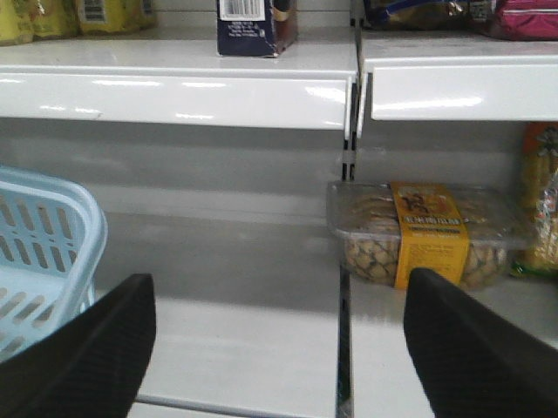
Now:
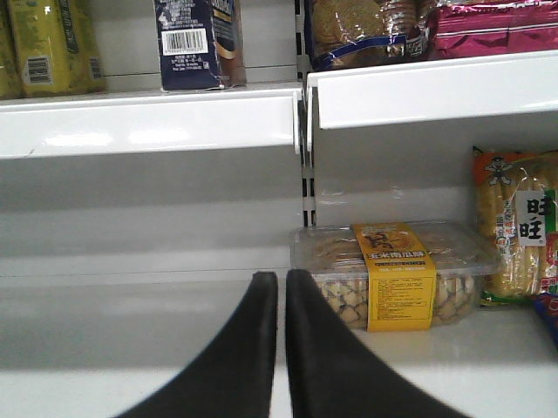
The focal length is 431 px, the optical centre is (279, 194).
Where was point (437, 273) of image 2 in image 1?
[470, 242]
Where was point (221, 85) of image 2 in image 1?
[275, 54]
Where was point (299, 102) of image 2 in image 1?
[353, 85]
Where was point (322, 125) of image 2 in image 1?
[374, 116]
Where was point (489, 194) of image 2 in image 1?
[535, 166]
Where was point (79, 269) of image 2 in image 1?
[127, 199]
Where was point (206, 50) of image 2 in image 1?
[263, 18]
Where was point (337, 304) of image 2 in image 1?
[368, 260]
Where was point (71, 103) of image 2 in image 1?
[134, 70]
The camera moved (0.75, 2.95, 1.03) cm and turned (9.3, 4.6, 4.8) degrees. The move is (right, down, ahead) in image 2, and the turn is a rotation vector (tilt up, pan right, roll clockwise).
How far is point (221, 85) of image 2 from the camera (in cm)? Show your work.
In image 1: (275, 54)
Lens distortion: small
With the camera's turn undone = (275, 54) rotated by (-9.3, -4.6, -4.8) degrees = (233, 130)
Disparity in y = 130 - 85 = 45 px
Pixels from centre = 130 - 194 = -64 px
Depth = (focal length * move down - pixels from centre * move ahead) / disparity = (431 * 2.95 - (-64) * 1.03) / 45 = (1271.45 - (-65.92)) / 45 = 1337.37 / 45 = 29.7 cm
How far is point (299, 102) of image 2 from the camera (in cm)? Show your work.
In image 1: (353, 85)
Lens distortion: small
With the camera's turn undone = (353, 85) rotated by (-9.3, -4.6, -4.8) degrees = (310, 154)
Disparity in y = 154 - 102 = 52 px
Pixels from centre = 154 - 194 = -40 px
Depth = (focal length * move down - pixels from centre * move ahead) / disparity = (431 * 2.95 - (-40) * 1.03) / 52 = (1271.45 - (-41.2)) / 52 = 1312.65 / 52 = 25.2 cm
